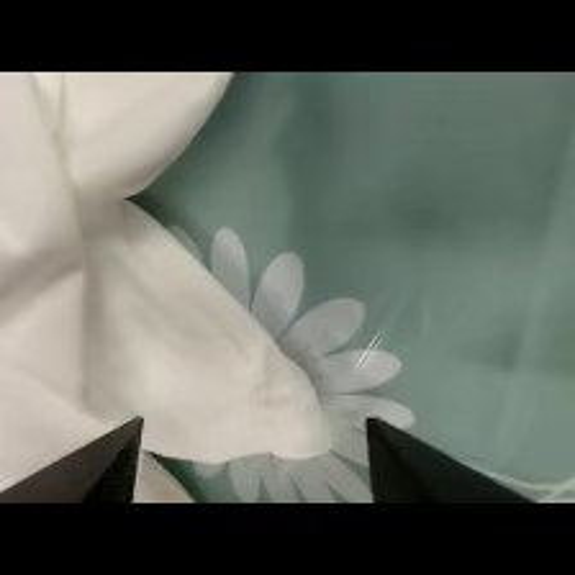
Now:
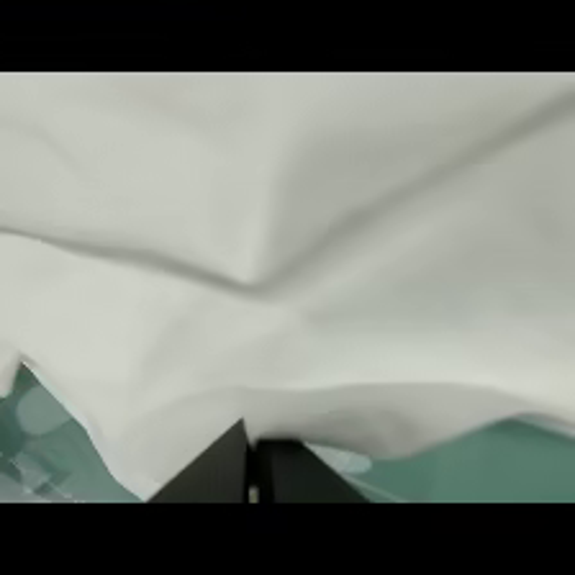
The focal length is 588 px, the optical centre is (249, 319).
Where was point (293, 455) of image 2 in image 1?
on the gripper
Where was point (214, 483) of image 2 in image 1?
on the gripper
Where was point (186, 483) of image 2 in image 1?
on the gripper
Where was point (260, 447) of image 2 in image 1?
on the gripper
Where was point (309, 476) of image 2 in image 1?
on the gripper
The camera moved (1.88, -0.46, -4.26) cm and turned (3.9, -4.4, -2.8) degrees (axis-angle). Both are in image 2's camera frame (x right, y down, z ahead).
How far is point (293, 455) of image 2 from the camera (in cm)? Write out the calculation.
In image 1: it moves with the camera, so can't triangulate
Depth by eye ≈ 16.0 cm
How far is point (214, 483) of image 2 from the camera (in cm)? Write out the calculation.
In image 1: it moves with the camera, so can't triangulate
Depth by eye ≈ 14.1 cm
